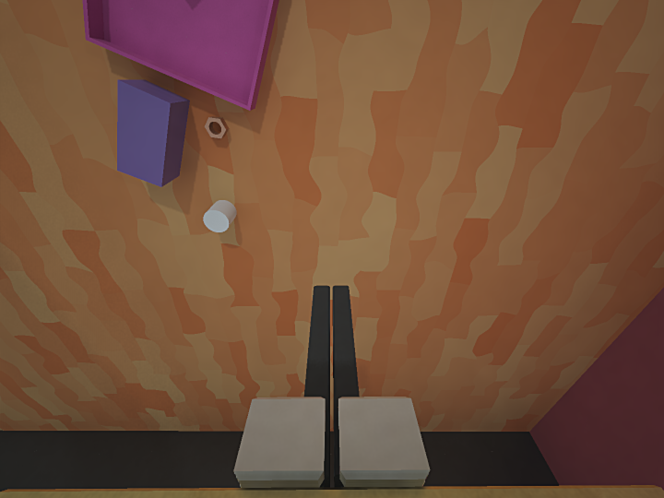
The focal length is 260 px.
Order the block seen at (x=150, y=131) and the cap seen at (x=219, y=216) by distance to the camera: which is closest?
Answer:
the block
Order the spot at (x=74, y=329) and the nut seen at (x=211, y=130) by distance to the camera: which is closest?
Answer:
the nut seen at (x=211, y=130)
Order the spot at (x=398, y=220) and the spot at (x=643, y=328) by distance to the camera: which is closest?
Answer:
the spot at (x=398, y=220)
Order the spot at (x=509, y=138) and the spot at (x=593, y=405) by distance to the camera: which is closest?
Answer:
the spot at (x=509, y=138)
